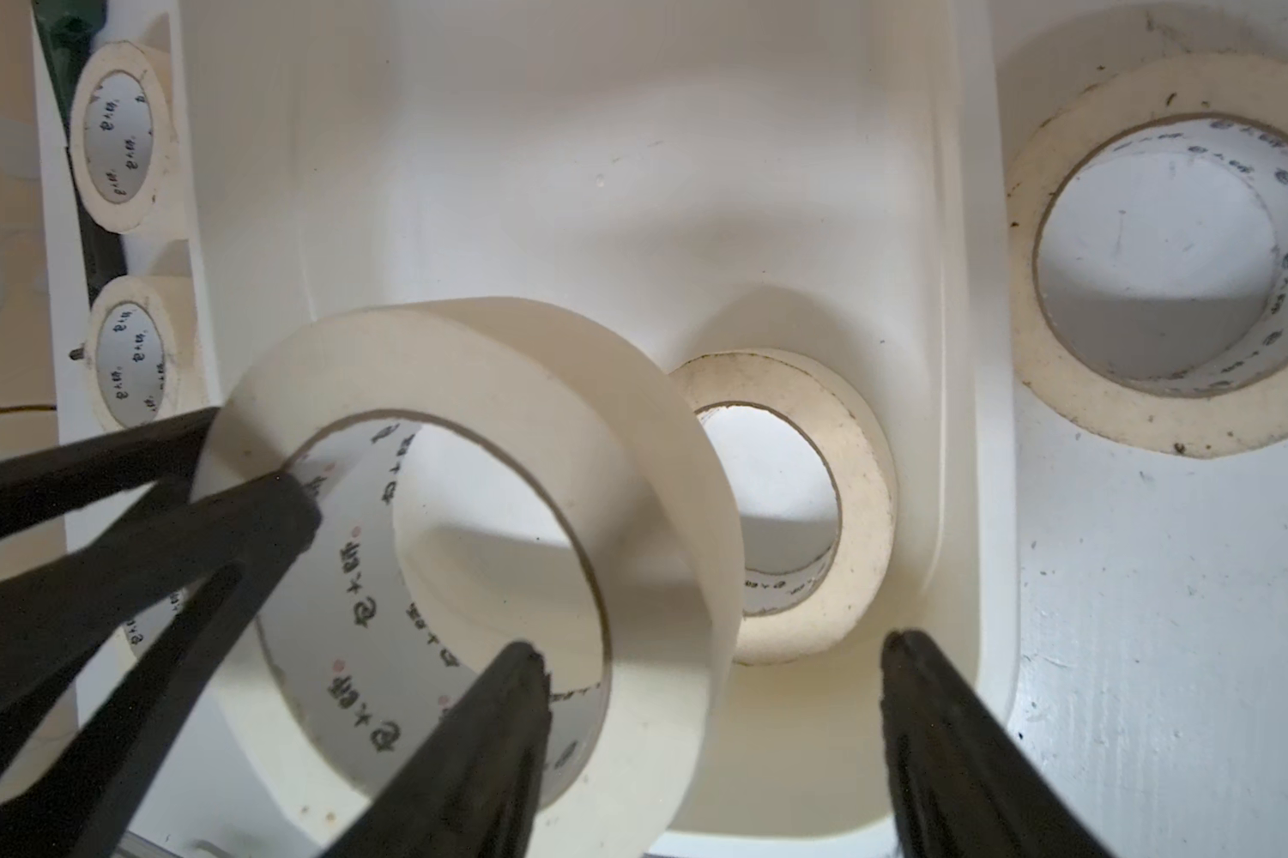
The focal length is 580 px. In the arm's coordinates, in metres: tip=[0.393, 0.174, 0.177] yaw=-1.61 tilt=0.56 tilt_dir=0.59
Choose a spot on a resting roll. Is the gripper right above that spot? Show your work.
Resting roll: at (861, 468)
Where the gripper would land: (727, 642)
Offset right in the picture ≈ 0.013 m
Offset up in the picture ≈ 0.009 m
Picture right, in the arm's axes = (cos(yaw), sin(yaw)) = (cos(-1.61), sin(-1.61)) = (-0.039, -0.999)
Picture up, in the arm's axes = (-sin(yaw), cos(yaw)) = (0.999, -0.039)
Move = offset right × picture right + offset up × picture up = 0.013 × (-0.039, -0.999) + 0.009 × (0.999, -0.039) = (0.008, -0.013) m
Target = tip + move = (0.393, 0.174) + (0.008, -0.013) = (0.401, 0.161) m
Length of the move = √(0.008² + (-0.013)²) = 0.015 m
Lined up (within 0.02 m)? 0.015 < 0.02, so yes
